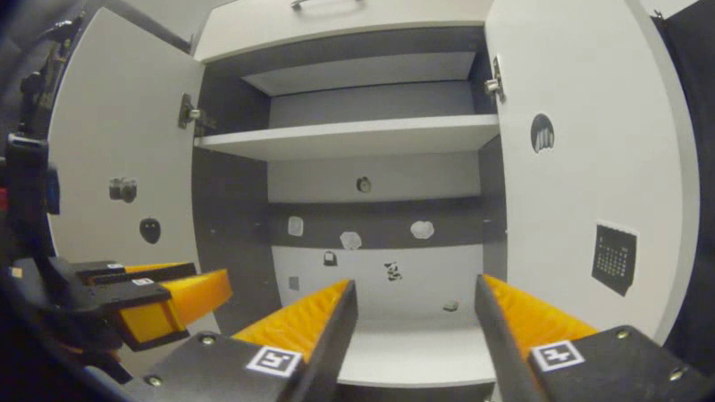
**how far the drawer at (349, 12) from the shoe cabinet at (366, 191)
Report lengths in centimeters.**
41.7 cm

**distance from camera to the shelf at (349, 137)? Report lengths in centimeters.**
39.4 cm

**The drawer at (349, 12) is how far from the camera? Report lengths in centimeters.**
33.8 cm

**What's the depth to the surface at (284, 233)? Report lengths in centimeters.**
69.0 cm

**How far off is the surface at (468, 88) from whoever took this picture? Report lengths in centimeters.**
55.8 cm

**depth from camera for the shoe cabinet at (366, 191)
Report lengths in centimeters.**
63.8 cm

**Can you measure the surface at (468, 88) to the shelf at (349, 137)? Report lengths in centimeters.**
35.6 cm

